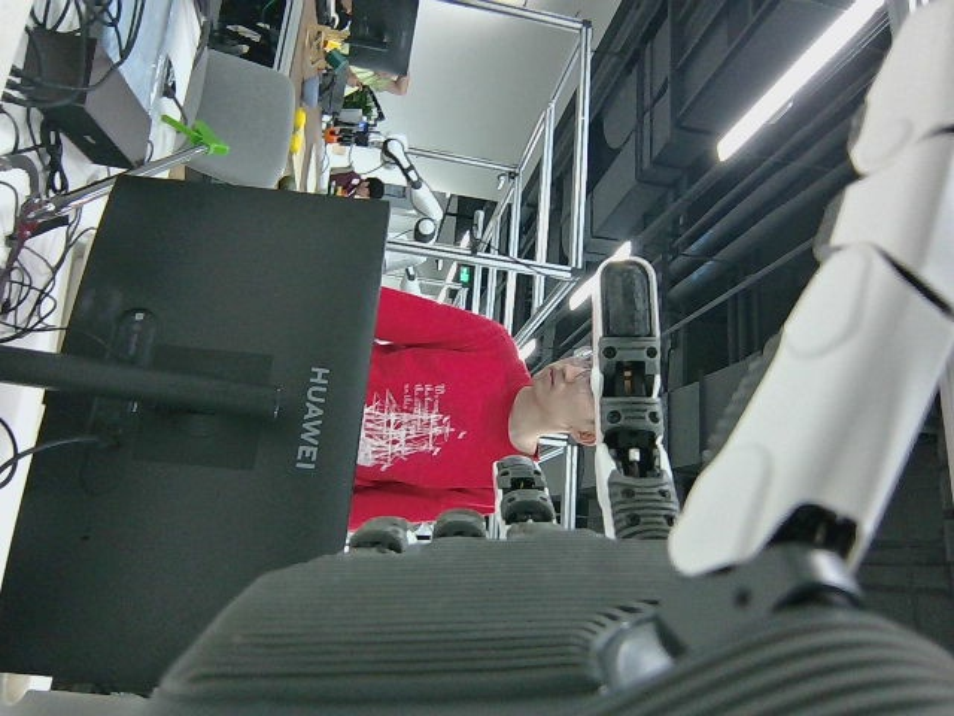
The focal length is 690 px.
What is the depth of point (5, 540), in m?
0.845
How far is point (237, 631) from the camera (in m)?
0.146
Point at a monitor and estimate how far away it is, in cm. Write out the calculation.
Location: (233, 284)
Opposite edges: (45, 417), (354, 460)
Apparent span = sqrt((354 - 45)^2 + (460 - 417)^2) = 312 px
True span ≈ 32.0 cm
Depth = focal length * true span / apparent span = 690 * 32.0 / 312 = 70.8 cm
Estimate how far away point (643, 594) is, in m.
0.167
